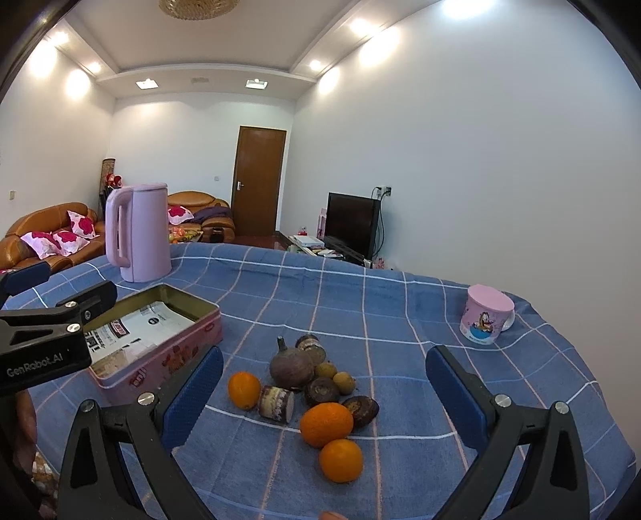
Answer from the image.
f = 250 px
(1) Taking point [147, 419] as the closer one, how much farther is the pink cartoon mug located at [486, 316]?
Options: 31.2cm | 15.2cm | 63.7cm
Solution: 31.2cm
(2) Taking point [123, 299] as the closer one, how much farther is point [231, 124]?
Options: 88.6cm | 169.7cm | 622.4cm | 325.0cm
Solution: 325.0cm
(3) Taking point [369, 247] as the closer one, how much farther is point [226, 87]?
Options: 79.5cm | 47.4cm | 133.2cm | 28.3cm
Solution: 133.2cm
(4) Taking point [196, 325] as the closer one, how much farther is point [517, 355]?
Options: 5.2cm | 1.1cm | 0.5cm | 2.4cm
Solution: 5.2cm
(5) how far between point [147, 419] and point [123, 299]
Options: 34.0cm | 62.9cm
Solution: 34.0cm
